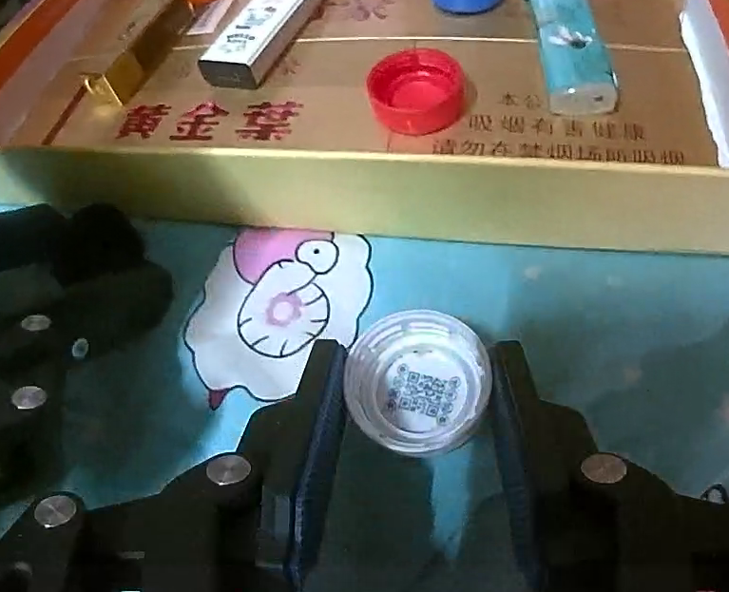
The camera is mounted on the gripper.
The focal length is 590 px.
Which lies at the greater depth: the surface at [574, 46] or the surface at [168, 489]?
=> The surface at [574, 46]
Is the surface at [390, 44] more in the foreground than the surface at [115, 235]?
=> No
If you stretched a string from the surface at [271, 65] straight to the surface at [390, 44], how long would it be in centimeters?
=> 4.5 cm
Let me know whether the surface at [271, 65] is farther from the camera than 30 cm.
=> No
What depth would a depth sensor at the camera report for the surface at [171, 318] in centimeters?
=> 15.8 cm
